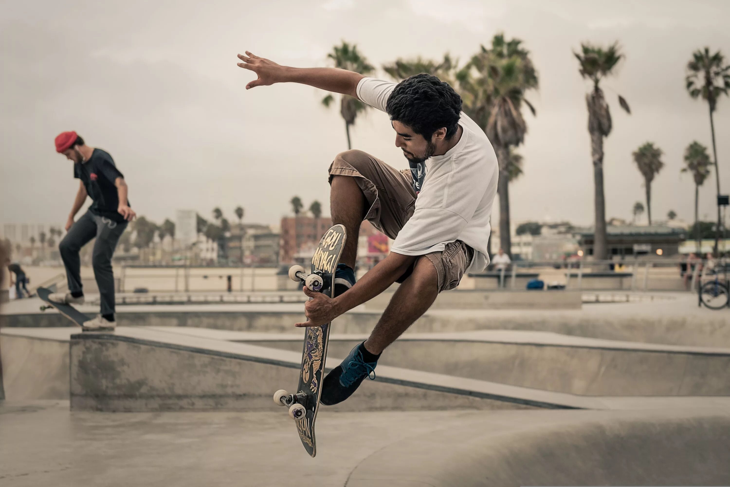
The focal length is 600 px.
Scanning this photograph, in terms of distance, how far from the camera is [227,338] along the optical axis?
8953 mm

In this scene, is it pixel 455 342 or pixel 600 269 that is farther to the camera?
pixel 600 269

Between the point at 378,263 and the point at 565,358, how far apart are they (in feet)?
20.6

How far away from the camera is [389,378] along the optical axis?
6.50 metres

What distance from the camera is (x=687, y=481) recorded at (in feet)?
16.7

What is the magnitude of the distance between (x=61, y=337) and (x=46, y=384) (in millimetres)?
689

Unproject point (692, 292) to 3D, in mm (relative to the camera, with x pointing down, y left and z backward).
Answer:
(1580, -10517, -19297)

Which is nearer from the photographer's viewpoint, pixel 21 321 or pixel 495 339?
pixel 495 339

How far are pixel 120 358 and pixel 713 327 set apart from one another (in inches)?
422

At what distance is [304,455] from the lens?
177 inches

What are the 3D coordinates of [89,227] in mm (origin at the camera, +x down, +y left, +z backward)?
(-170, 2911, -6336)

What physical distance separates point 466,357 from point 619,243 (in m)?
44.1

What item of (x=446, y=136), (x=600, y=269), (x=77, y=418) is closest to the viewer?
(x=446, y=136)

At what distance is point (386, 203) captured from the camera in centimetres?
354

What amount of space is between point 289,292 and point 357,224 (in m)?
18.5

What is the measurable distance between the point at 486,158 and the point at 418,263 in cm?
64

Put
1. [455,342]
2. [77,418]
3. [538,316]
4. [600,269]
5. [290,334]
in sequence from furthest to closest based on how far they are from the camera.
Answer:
[600,269] → [538,316] → [290,334] → [455,342] → [77,418]

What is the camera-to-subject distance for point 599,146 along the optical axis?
31109 mm

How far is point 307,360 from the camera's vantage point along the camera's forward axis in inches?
135

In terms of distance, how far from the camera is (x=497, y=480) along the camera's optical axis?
13.5 ft

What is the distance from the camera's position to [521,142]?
29453mm

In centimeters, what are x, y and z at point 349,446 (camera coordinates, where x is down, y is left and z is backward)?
(164, 12, -483)
